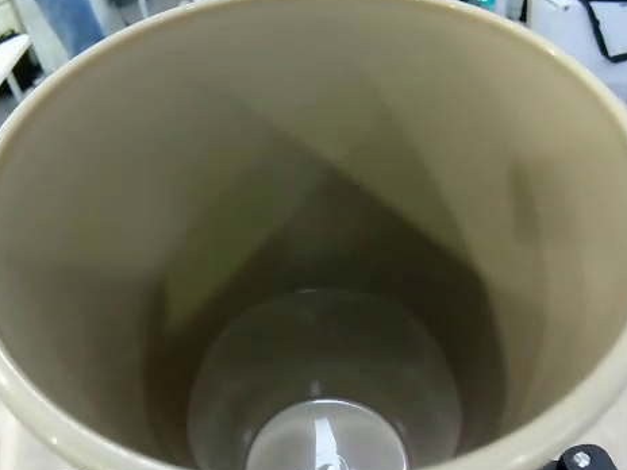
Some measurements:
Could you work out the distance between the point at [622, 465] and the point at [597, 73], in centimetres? roughly 206.3 centimetres
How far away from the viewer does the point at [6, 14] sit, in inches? roughly 110.4 inches
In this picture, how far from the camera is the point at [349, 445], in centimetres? roughly 16.3 centimetres
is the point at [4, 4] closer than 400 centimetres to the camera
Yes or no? yes
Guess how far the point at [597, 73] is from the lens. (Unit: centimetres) roughly 173.8 centimetres
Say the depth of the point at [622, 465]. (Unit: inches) roughly 6.1 inches
